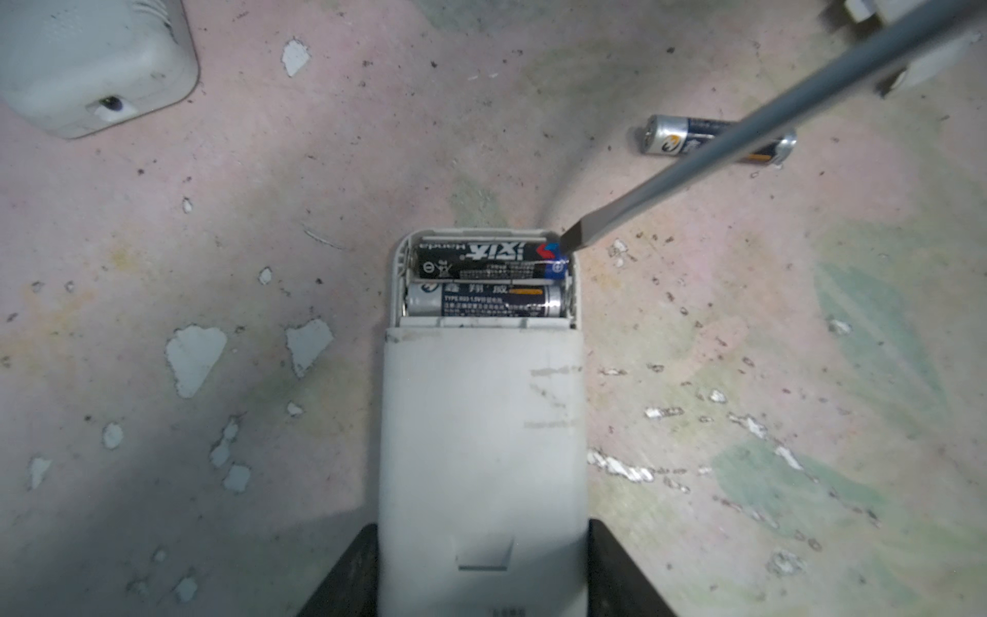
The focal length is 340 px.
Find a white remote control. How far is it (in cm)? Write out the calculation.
Pixel: (481, 427)
Opposite edges: (380, 422), (585, 422)
Size in pixels = 585 − 380 = 205 px
True size ≈ 5.2 cm
Distance from the camera = focal length × true size ÷ size in pixels = 340 × 5.2 ÷ 205 = 8.6 cm
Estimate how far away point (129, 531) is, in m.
0.101
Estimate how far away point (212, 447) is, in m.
0.104
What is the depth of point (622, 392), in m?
0.104
